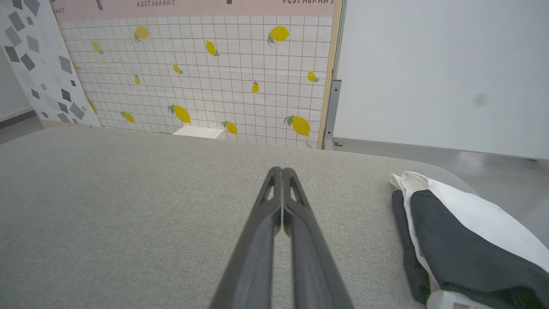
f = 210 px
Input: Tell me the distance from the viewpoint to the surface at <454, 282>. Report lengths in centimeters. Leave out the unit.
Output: 18
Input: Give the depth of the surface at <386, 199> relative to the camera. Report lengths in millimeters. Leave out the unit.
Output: 316
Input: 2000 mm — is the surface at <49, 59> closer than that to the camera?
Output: yes
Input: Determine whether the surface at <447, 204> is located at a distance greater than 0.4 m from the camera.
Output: no
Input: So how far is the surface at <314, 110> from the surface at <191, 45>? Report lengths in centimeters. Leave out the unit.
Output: 54
